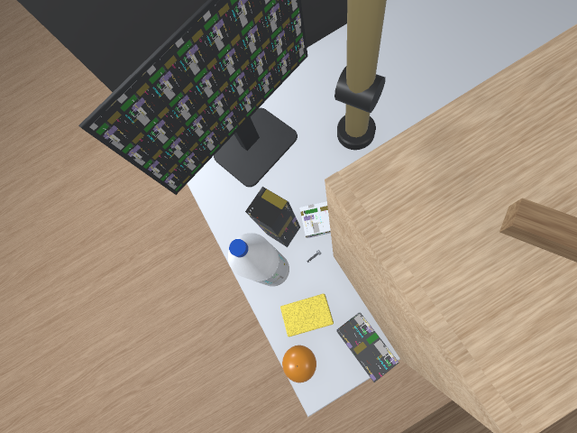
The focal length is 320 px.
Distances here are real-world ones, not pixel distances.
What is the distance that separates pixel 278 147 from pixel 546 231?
73.7 centimetres

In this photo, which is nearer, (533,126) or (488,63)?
(533,126)

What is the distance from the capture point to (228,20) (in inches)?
23.38

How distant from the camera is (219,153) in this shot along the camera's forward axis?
960 mm

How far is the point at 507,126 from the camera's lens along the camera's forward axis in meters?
0.333

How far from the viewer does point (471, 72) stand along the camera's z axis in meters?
0.921

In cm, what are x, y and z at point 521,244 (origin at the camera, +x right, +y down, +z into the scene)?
(21.7, 2.6, 30.0)

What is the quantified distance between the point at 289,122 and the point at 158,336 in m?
1.140

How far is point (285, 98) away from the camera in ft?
3.251

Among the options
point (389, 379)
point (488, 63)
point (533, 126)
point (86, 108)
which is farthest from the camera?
point (86, 108)

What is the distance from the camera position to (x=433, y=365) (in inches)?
15.23

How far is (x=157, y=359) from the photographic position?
144.0cm

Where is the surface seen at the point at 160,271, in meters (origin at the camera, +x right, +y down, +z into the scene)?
(-0.615, 0.267, 1.554)

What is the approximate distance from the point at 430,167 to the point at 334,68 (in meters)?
0.776

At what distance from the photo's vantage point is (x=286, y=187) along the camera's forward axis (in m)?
0.909

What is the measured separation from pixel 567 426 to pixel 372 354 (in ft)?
1.728

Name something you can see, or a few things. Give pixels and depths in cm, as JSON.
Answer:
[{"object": "bottle", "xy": [258, 260], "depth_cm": 59.4}, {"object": "sponge", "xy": [306, 315], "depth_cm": 77.9}, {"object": "monitor", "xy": [208, 95], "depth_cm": 67.5}, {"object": "box", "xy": [274, 216], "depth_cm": 66.1}]

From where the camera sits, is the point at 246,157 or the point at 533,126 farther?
the point at 246,157
